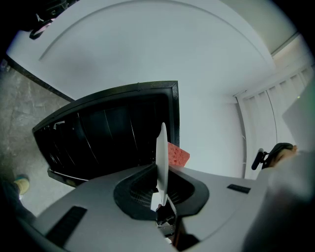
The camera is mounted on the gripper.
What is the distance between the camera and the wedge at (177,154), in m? About 0.138 meters.
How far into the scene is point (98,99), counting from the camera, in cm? About 17.0 centimeters.
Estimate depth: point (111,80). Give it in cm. About 52.4 centimeters.
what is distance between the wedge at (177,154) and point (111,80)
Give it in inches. About 29.7 inches.
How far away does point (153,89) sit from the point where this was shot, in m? About 0.188 meters.
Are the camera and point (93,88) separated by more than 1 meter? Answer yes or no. No.
